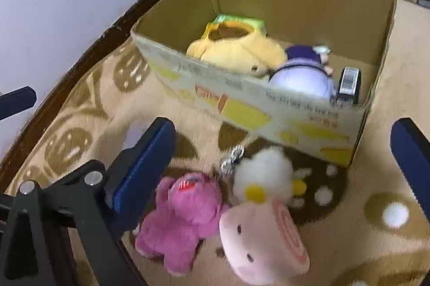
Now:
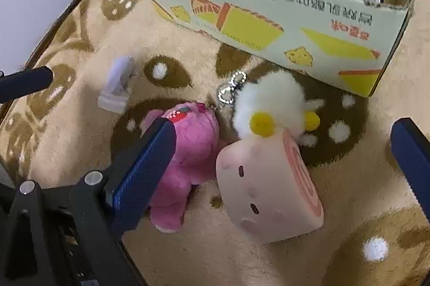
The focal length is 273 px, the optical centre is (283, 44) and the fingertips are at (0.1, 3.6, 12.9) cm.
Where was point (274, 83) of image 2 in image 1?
[266, 160]
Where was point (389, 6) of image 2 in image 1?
[350, 107]
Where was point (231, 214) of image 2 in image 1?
[232, 262]
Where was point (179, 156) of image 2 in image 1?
[188, 216]
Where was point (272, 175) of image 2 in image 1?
[264, 233]
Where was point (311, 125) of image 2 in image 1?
[299, 191]
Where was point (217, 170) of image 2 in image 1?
[220, 228]
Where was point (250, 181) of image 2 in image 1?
[246, 237]
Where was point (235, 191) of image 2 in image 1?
[234, 244]
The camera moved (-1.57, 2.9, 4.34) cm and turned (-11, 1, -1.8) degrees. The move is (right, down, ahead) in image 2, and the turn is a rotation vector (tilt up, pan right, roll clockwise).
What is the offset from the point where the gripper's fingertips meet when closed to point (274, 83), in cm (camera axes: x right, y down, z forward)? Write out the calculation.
In image 1: (266, 160)
Lens distortion: too large to triangulate
Depth ≈ 20.4 cm
Right of the camera = (x - centre x) × depth / focal length = (274 - 283) × 20.4 / 273 = -0.7 cm
Down from the camera = (y - centre y) × depth / focal length = (83 - 44) × 20.4 / 273 = 2.9 cm
Offset = (right, down, depth) - fingertips = (-0.7, 2.9, 20.4) - (0.1, 3.6, 12.9) = (-0.8, -0.7, 7.5) cm
Between the fingers? no
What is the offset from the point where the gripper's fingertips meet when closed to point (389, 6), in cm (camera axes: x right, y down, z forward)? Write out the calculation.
In image 1: (350, 107)
Lens distortion: too large to triangulate
Depth ≈ 13.4 cm
Right of the camera ≈ 5.5 cm
Down from the camera ≈ -2.0 cm
Offset = (right, down, depth) - fingertips = (5.5, -2.0, 13.4) - (0.1, 3.6, 12.9) = (5.4, -5.6, 0.5) cm
Between the fingers? no
